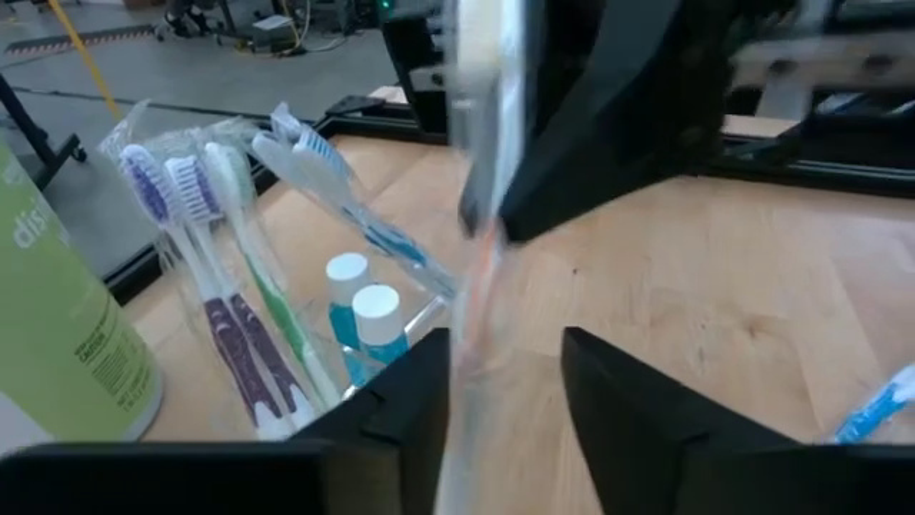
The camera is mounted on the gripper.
### the move, not forward, that aims the claw at the blue-bristled toothbrush at (x=140, y=169)?
Left 12 cm; up 3 cm.

### lateral offset of the white cap at (x=348, y=266) from the gripper fingers?
Left 7 cm.

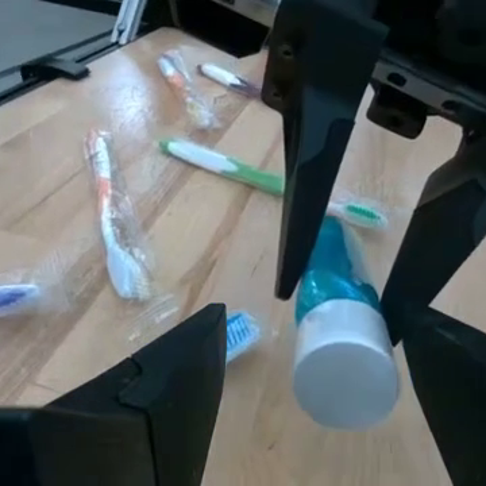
### lateral offset of the toothbrush at (x=2, y=301) from the gripper fingers?
Left 13 cm.

